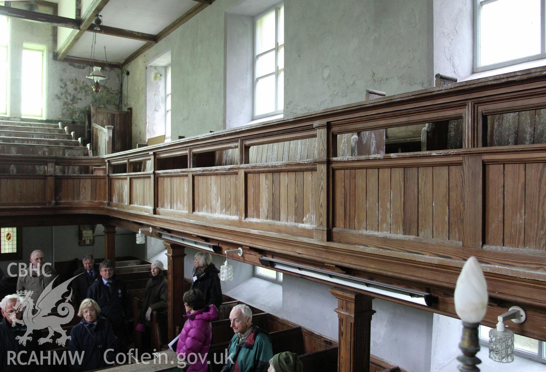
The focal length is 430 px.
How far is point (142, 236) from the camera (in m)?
7.33
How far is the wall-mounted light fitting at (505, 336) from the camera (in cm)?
240.6
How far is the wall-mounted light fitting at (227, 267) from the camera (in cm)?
454.7
